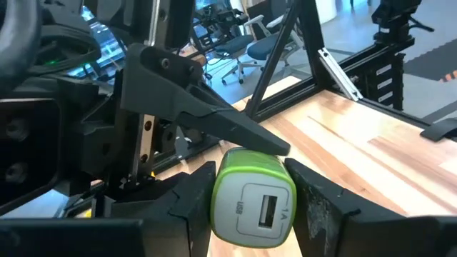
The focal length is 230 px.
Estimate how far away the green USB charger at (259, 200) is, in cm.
7.8
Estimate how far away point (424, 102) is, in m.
1.58
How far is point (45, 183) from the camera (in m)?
0.10
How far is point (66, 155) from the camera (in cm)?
11.2
